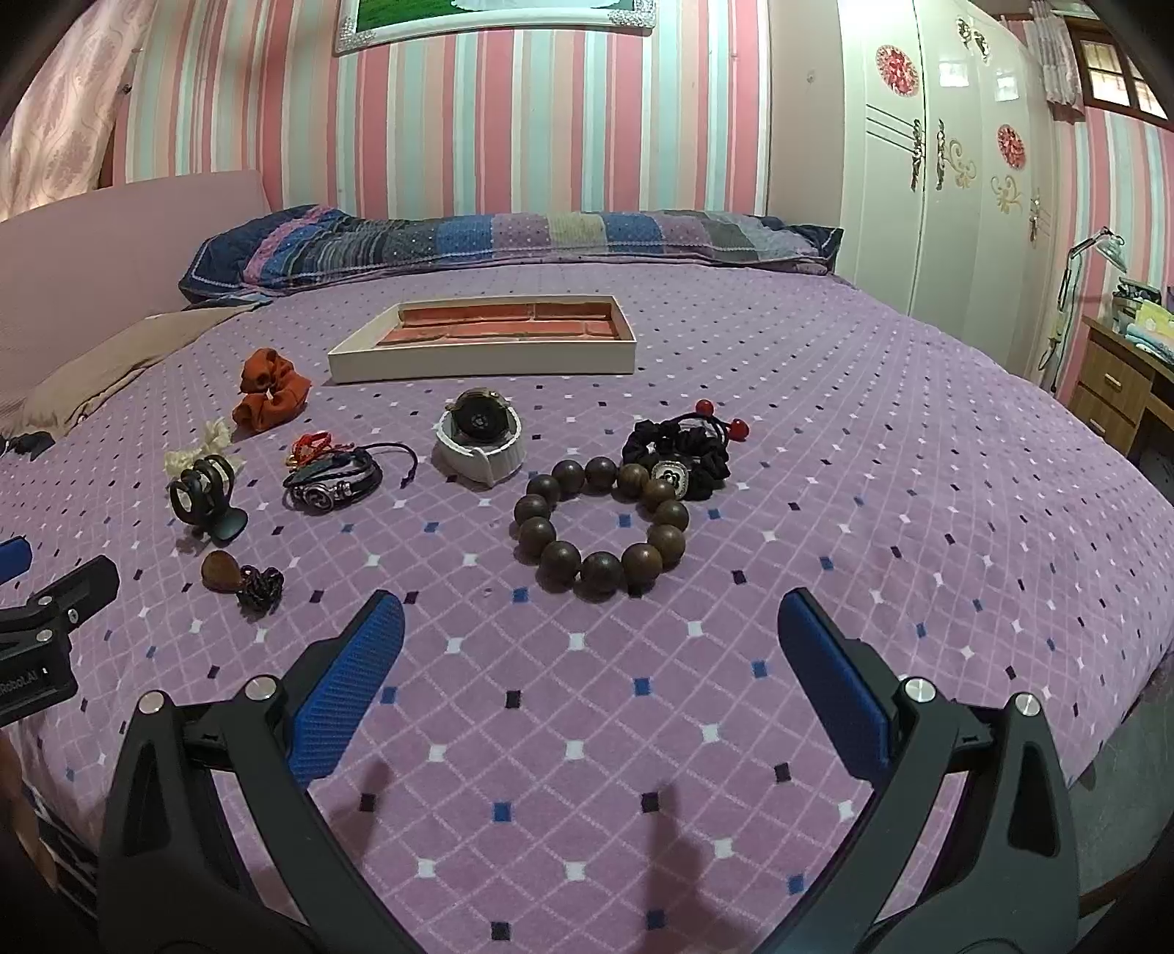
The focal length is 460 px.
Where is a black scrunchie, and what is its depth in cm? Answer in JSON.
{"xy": [698, 448], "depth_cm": 29.3}
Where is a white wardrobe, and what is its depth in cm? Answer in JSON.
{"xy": [907, 170], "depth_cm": 106.9}
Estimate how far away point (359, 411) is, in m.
0.373
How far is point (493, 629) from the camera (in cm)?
19.1
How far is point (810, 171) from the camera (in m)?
1.296
